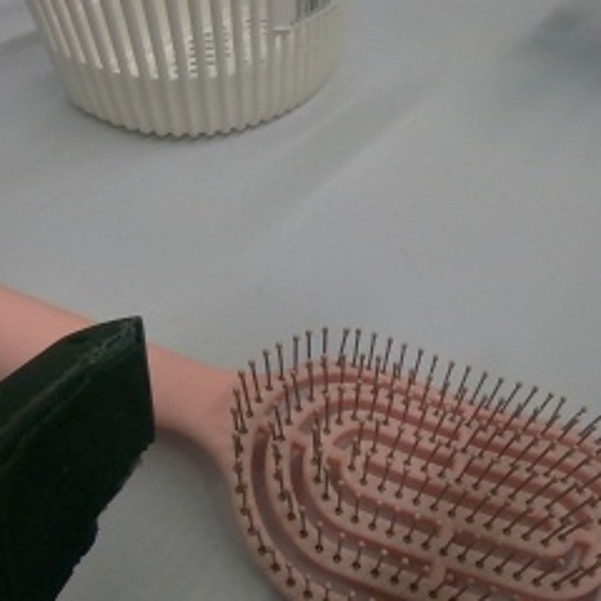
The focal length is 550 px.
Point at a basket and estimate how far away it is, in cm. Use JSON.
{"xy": [189, 63], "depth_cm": 22.2}
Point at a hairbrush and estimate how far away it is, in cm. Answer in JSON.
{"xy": [439, 477], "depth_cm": 14.8}
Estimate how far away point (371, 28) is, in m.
0.34
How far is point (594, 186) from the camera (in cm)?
26.3
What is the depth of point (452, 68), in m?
0.32
